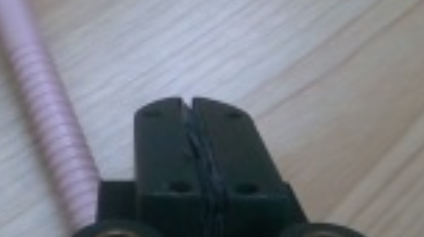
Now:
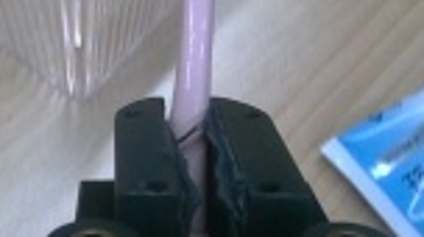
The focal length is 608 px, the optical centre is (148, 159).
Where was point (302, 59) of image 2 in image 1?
out of view
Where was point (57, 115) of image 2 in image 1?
out of view
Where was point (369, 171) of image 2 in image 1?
out of view
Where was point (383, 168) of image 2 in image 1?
out of view
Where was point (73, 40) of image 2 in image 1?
out of view
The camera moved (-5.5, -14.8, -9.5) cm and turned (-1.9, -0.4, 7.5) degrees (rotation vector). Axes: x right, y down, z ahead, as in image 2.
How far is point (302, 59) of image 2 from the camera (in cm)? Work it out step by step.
Same point in image 1: out of view, so can't triangulate
Depth by eye ≈ 27.9 cm
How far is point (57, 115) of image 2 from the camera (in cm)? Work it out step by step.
Same point in image 1: out of view, so can't triangulate
Depth by eye ≈ 25.9 cm
